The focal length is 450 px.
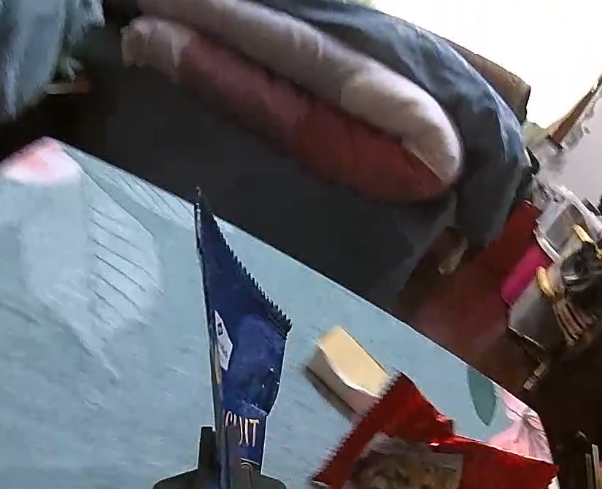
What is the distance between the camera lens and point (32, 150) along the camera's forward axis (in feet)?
1.014

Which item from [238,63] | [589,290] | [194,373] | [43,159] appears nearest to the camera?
[194,373]

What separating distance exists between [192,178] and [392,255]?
0.312m

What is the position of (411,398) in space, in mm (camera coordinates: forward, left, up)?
(205, -56, -72)

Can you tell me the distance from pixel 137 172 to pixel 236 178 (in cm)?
18.4

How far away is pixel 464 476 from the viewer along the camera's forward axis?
0.184 m

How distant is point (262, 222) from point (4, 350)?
470 mm

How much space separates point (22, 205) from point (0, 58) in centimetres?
31.9

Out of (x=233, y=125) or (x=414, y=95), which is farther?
(x=233, y=125)

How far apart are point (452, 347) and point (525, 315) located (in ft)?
2.219

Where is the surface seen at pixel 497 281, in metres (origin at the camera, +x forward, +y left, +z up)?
(2.593, -1.228, -0.179)

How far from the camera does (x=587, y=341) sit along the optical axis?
132.3 cm

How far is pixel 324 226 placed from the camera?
0.602m

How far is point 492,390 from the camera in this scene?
406 millimetres

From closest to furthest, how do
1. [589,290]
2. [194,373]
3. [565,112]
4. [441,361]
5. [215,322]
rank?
[215,322], [194,373], [441,361], [589,290], [565,112]

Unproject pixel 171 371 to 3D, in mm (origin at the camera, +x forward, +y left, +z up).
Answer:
(221, 67, -66)

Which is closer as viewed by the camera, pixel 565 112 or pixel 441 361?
pixel 441 361

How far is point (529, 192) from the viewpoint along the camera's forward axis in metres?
2.619

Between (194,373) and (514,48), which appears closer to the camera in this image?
(194,373)

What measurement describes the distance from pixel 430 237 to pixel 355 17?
1.064ft

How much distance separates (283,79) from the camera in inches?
23.43

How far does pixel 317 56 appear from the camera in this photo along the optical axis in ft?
1.837

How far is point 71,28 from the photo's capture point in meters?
0.539
